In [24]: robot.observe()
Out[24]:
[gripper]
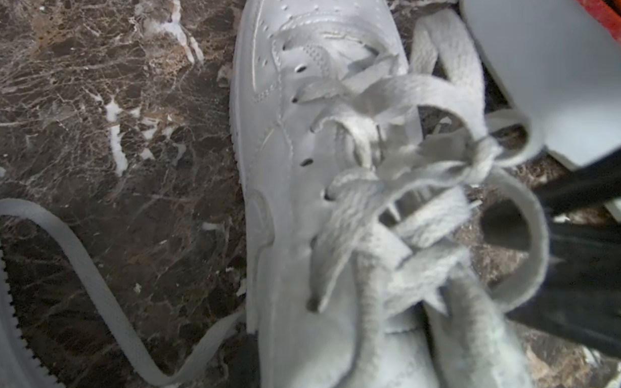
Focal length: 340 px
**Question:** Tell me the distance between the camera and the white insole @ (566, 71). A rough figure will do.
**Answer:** approximately 236 mm

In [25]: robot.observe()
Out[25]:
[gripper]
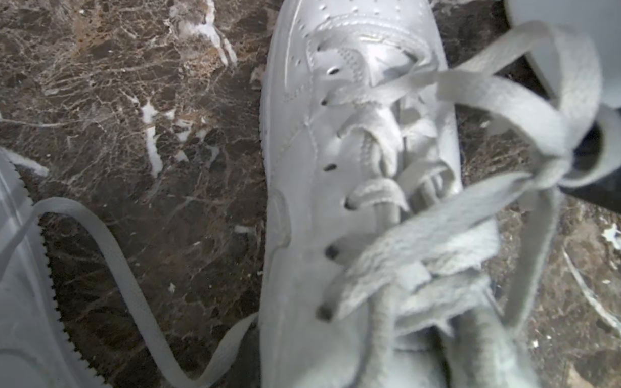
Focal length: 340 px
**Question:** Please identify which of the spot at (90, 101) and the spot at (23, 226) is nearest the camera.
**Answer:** the spot at (23, 226)

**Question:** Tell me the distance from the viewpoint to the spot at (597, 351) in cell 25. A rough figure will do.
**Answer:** approximately 209 mm

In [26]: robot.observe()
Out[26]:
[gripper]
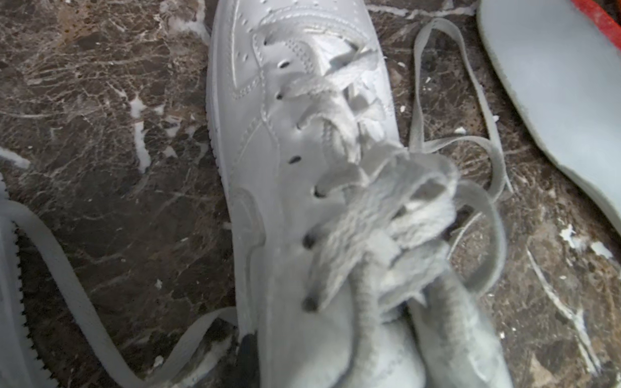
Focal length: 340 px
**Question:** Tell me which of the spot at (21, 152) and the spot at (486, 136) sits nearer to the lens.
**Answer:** the spot at (21, 152)

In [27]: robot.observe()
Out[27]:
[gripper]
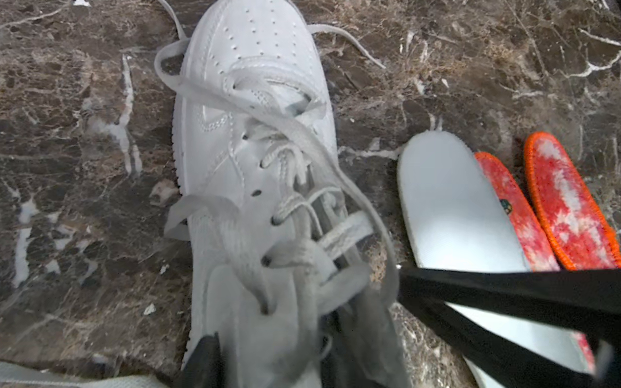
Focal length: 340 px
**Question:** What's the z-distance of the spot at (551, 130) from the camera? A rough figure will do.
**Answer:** approximately 366 mm

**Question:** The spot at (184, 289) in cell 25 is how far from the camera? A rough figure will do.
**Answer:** approximately 165 mm

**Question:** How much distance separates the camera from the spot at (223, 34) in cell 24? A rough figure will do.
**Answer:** approximately 192 mm

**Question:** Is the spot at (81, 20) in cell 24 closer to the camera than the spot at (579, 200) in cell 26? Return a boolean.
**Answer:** true

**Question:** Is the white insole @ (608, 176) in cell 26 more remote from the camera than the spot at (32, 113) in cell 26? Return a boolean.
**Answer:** true

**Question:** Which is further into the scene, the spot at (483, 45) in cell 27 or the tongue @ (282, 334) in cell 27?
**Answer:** the spot at (483, 45) in cell 27

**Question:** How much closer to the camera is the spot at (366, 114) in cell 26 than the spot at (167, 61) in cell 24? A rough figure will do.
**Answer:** 63 mm

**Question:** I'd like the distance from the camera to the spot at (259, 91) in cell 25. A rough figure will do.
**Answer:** approximately 189 mm

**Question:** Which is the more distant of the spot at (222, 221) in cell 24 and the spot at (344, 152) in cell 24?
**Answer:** the spot at (222, 221) in cell 24

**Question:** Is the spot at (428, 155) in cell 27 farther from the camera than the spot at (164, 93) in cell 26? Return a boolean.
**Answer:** true

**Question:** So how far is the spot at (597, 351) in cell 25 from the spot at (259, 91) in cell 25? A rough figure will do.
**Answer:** approximately 220 mm

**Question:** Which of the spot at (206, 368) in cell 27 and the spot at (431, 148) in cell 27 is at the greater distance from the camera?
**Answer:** the spot at (431, 148) in cell 27

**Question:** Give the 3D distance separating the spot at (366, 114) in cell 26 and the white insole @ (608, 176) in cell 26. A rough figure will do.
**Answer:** approximately 202 mm

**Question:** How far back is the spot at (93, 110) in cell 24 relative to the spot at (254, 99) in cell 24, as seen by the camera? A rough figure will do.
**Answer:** approximately 32 mm

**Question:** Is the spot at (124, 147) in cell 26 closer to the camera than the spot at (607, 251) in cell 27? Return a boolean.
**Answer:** true

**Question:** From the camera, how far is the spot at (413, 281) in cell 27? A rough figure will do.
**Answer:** approximately 134 mm

